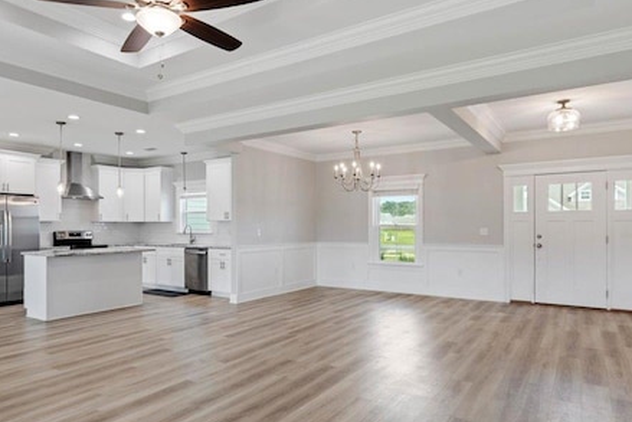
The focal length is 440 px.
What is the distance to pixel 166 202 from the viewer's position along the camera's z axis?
8.88 m

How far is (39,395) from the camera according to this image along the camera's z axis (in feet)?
10.1

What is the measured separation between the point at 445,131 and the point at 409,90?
3164mm

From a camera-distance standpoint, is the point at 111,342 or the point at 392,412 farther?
the point at 111,342

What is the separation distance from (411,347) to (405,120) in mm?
3223

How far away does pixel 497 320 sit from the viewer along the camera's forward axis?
595 centimetres

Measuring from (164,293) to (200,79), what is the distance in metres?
4.89

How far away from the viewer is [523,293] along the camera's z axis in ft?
23.8

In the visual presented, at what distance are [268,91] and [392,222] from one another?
461 centimetres

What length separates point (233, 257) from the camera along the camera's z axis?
7.15 m

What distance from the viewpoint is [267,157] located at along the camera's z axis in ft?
26.3

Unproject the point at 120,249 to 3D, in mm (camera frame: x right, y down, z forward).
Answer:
(-2967, 591, 6455)

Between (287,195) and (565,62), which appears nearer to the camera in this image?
(565,62)

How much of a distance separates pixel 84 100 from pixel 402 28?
3358 millimetres

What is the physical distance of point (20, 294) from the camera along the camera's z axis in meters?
6.99

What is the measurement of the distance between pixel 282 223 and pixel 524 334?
14.9ft

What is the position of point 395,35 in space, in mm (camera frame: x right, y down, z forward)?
(590, -1327, 3458)

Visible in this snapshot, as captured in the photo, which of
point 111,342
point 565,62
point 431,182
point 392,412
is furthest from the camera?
point 431,182

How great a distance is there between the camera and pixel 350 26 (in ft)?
11.5

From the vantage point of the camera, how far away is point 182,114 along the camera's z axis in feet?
17.6

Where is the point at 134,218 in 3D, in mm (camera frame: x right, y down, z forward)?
(-3773, 155, 8903)

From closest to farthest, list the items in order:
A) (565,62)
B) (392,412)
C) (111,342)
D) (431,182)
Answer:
(392,412) < (565,62) < (111,342) < (431,182)

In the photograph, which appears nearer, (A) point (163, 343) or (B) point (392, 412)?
(B) point (392, 412)
